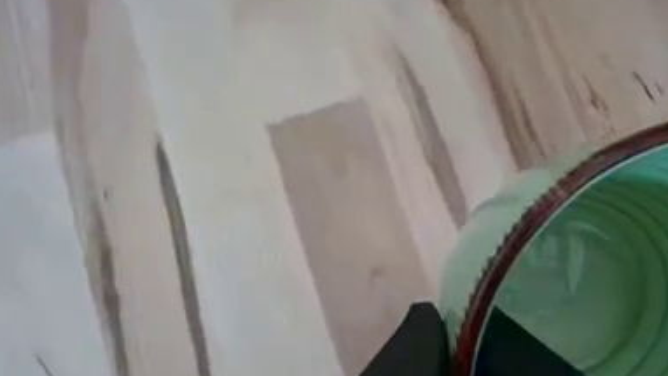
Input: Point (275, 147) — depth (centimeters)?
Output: It's 24.7 cm away.
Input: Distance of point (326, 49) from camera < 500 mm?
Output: Yes.
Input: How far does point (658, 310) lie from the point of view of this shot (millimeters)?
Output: It's roughly 127 mm from the lens.
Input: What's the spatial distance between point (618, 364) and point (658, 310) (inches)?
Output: Roughly 0.7 in in a straight line.
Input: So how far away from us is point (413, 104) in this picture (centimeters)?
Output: The depth is 24.4 cm.
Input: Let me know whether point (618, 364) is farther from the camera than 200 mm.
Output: No.
